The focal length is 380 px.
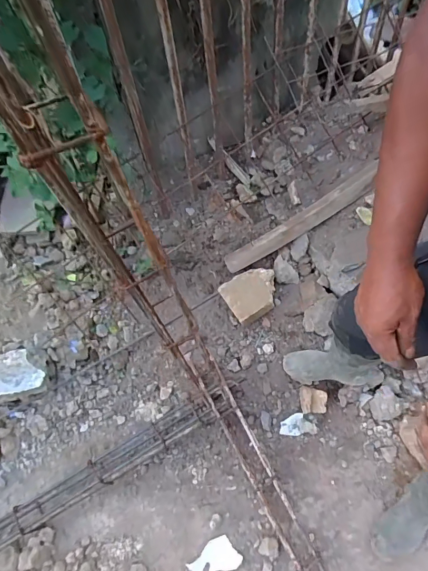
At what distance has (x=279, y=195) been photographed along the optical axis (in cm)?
141.2

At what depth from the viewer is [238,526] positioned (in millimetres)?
1042

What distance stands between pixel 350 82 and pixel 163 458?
152.8 cm

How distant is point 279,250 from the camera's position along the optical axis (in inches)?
52.23

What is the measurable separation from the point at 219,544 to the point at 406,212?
40.34 inches

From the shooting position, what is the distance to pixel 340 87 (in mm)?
1491

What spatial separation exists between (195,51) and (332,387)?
1.108 metres

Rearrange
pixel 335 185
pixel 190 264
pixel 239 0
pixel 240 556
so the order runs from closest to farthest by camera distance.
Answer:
pixel 240 556
pixel 239 0
pixel 335 185
pixel 190 264

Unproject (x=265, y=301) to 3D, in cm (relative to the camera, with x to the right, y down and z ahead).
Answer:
(17.4, 5.4, 126.1)

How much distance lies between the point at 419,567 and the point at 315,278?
2.867 feet

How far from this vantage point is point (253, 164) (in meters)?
1.465

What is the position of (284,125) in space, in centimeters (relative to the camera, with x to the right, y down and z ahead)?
(27.7, -61.7, 146.9)

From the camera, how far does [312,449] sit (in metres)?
1.118

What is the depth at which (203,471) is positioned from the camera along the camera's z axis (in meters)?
1.122

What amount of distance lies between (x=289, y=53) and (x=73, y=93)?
3.801 ft

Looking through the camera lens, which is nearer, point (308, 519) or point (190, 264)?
point (308, 519)

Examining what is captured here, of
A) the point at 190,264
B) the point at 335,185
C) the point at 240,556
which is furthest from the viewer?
the point at 190,264

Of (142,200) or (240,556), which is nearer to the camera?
(240,556)

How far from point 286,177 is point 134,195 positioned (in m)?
0.572

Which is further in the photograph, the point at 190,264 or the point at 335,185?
the point at 190,264

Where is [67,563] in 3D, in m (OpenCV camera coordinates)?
(-0.389, 0.743, 1.042)

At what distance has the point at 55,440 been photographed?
122.4cm

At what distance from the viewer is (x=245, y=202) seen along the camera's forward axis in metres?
1.397
